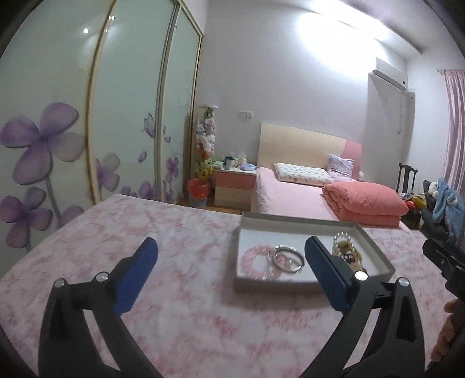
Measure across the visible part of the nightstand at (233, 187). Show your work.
Actual size ~ 45.7 cm
Edge pixels: (231, 207), (236, 168)
Apparent size = sqrt((236 - 231)**2 + (207 - 168)**2) = 39 px
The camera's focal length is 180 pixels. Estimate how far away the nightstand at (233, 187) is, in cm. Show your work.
Distance from the camera = focal length * actual size / apparent size = 180 * 45.7 / 39 = 210.9 cm
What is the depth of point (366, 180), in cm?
214.2
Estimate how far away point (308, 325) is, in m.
0.175
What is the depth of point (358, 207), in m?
1.015
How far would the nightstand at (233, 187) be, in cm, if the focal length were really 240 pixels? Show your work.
Distance from the camera = focal length * actual size / apparent size = 240 * 45.7 / 39 = 281.2 cm
